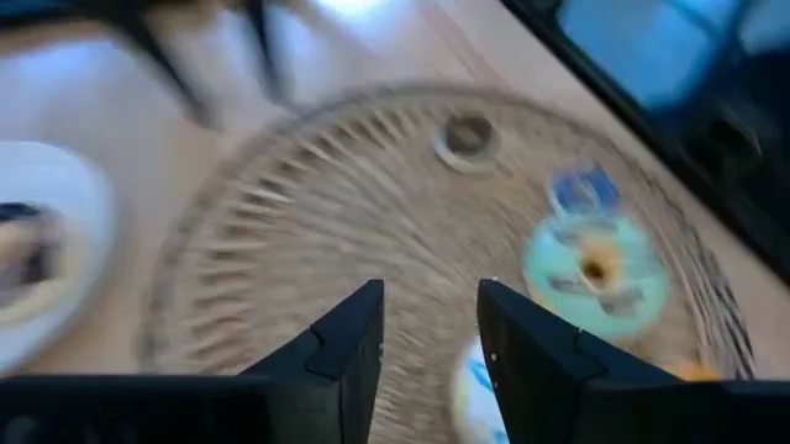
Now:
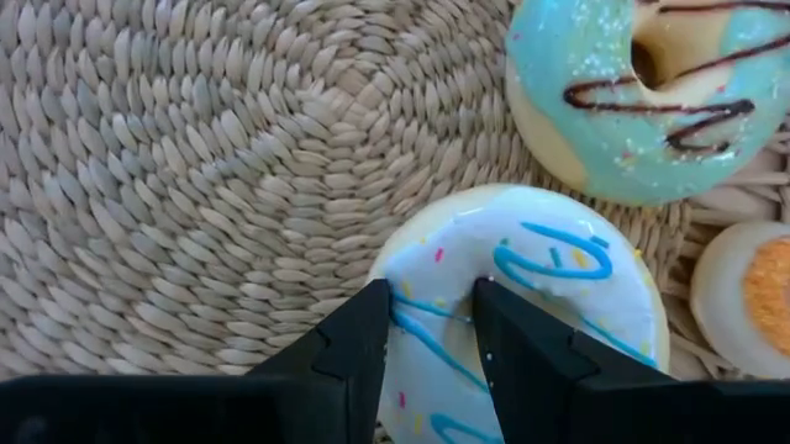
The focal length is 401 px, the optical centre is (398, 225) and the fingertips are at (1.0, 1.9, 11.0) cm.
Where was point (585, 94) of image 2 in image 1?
[561, 286]
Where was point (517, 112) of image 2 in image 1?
[530, 289]
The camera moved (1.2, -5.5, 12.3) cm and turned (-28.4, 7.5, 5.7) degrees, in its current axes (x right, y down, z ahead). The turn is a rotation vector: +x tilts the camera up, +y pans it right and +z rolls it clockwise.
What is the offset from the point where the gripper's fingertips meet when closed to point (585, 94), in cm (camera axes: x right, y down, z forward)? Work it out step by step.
Same point in image 1: (561, 286)
Lens distortion: small
Without the rotation = (561, 286) rotated by (28.4, -7.5, -5.7) degrees = (504, 68)
Shift in x = 504 − 585 = -81 px
Pixels from centre = 504 − 398 = 106 px
Depth = (focal length × move right − pixels from centre × move ahead) / shift = (401 × 1.2 − 106 × 12.3) / (-81) = (481.2 − 1303.8) / (-81) = -822.6 / (-81) = 10.2 cm
Right of the camera = (x − centre x) × depth / focal length = (585 − 398) × 10.2 / 401 = 4.8 cm
Down from the camera = (y − centre y) × depth / focal length = (94 − 225) × 10.2 / 401 = -3.3 cm
From the fingertips = (right, down, depth) − fingertips = (4.8, -3.3, 10.2) − (1.0, 1.9, 11.0) = (3.8, -5.2, -0.8) cm
Between the fingers? no
